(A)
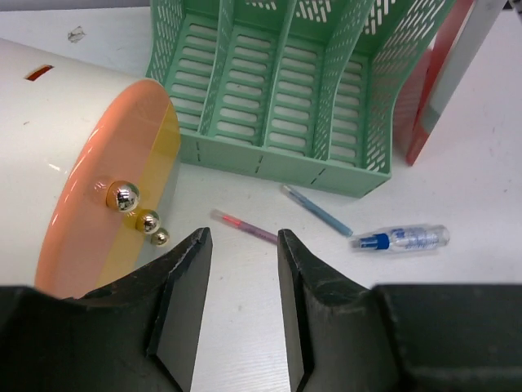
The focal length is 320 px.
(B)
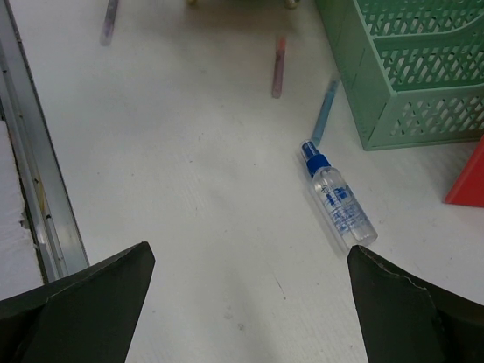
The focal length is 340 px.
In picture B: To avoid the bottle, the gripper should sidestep left.
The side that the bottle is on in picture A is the right.
